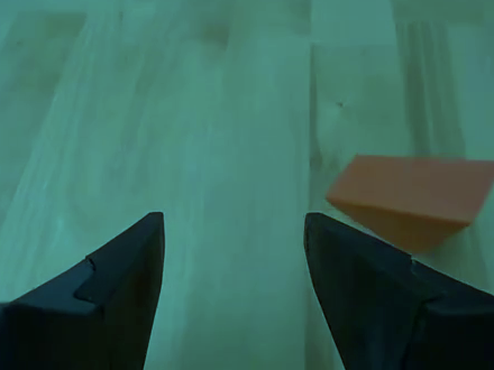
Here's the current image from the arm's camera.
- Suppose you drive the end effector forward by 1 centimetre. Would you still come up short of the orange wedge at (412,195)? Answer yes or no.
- Yes.
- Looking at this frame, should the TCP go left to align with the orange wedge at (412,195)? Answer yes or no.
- No.
